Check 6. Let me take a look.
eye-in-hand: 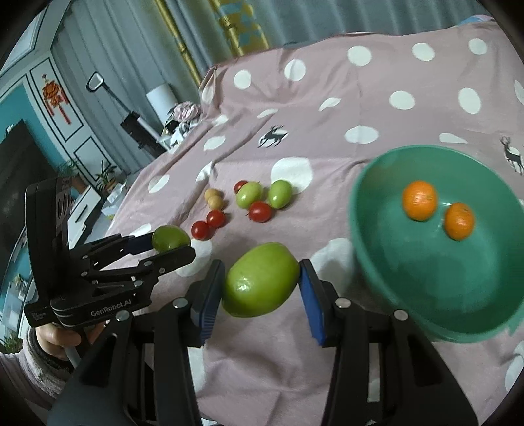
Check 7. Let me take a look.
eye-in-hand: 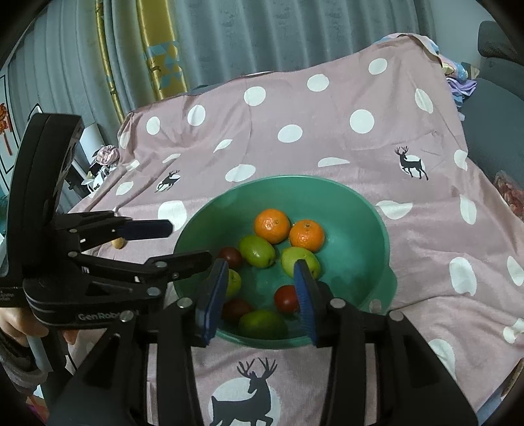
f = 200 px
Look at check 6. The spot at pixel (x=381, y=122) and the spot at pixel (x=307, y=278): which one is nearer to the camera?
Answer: The spot at pixel (x=307, y=278) is in front.
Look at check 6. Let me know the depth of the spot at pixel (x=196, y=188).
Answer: Estimated at 35.7cm.
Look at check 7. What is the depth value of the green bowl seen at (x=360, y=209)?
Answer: Roughly 19.7cm.
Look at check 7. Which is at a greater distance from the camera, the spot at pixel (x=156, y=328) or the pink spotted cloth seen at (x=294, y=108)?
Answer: I think the pink spotted cloth seen at (x=294, y=108).
